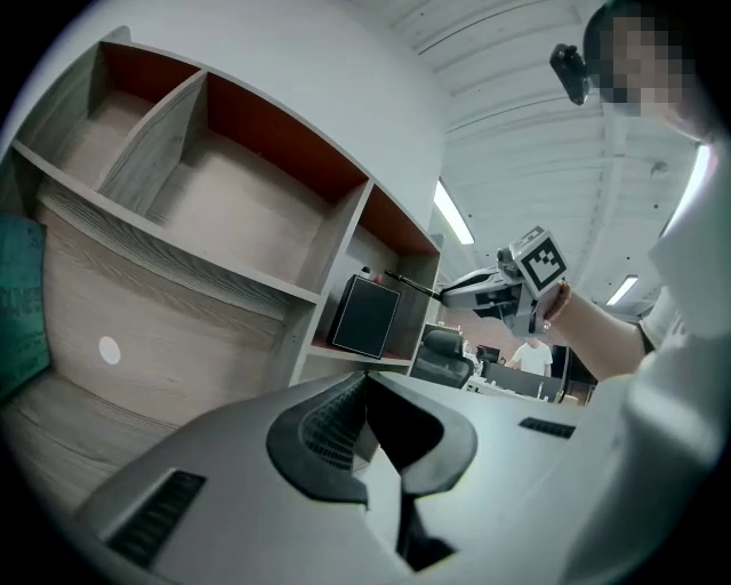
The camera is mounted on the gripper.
Checking: how far is the point at [360, 269] from my camera right now? Report lengths in meters. 0.414 m
Checking: how far is the point at [329, 161] from my camera right now? Report lengths in meters. 0.236 m
Checking: how far is the point at [346, 411] from my camera right now? Report lengths in meters. 0.082 m
